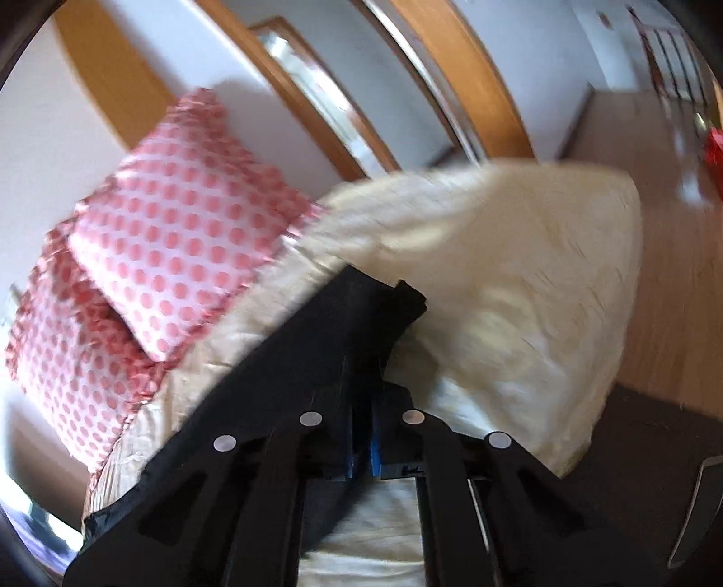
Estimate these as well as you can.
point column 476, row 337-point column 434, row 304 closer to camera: Point column 476, row 337.
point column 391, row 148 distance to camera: 2.165 m.
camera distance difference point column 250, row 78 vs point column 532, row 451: 0.411 m.
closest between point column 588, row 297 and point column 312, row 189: Point column 588, row 297.
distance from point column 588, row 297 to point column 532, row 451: 0.078 m.
